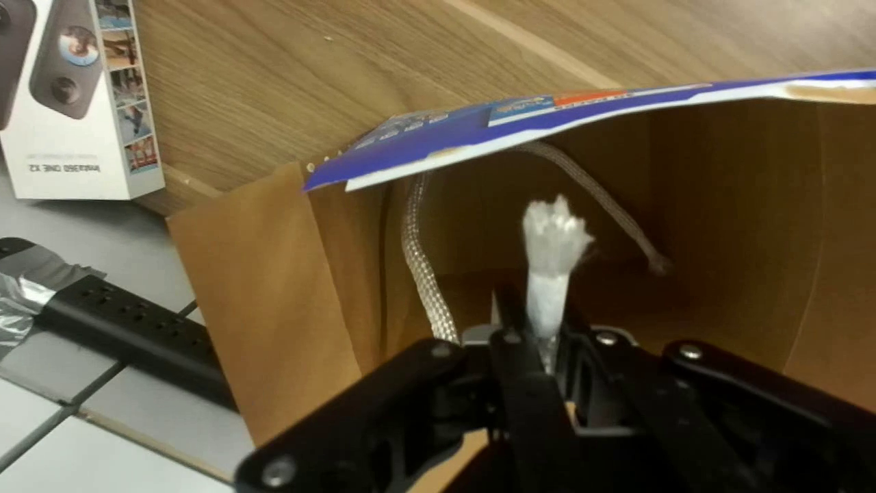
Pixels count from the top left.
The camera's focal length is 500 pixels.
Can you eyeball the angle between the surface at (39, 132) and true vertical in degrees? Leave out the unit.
89
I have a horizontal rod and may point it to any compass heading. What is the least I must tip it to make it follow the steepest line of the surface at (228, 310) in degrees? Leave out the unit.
53
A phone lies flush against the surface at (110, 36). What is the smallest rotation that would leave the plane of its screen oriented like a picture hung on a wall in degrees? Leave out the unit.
1
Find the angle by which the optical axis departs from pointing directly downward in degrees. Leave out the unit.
20
